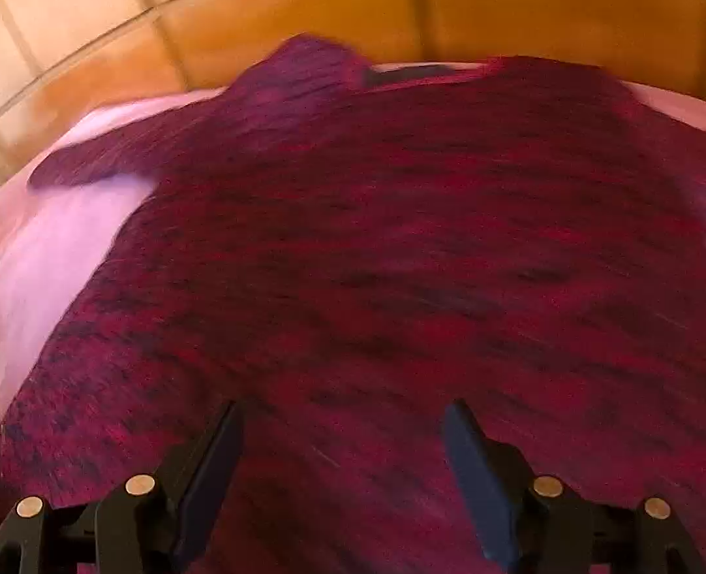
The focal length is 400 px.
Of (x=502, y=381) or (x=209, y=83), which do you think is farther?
(x=209, y=83)

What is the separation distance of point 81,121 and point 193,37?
33.3cm

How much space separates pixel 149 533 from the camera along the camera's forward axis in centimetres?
5.9

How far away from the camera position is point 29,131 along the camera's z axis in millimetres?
679

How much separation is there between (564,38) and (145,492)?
1.780 feet

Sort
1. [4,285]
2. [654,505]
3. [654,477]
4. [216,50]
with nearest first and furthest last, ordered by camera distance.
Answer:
[654,505] < [654,477] < [4,285] < [216,50]

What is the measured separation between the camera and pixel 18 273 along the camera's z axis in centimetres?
35.2

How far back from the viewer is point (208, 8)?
1.433 feet

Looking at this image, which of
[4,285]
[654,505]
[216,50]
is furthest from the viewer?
[216,50]

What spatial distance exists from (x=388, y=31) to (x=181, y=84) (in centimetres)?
34.3

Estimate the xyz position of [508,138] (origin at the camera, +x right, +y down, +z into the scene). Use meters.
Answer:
(0.103, -0.099, 0.240)

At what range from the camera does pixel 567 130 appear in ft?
0.775

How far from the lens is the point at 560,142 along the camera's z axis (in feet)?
0.751

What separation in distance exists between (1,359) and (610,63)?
0.752 metres

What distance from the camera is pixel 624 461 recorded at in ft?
0.387

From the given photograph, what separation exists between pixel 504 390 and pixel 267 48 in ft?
1.744

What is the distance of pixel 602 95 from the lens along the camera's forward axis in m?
0.268

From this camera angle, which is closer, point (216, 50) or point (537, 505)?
point (537, 505)

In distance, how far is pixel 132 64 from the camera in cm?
52.2

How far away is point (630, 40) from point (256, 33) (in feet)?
1.598

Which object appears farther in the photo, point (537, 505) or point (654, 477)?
point (654, 477)

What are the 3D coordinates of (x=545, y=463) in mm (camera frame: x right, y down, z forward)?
(72, 64, 127)

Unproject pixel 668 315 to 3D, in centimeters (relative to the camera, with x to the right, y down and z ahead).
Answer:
(15.2, 1.1, 14.9)
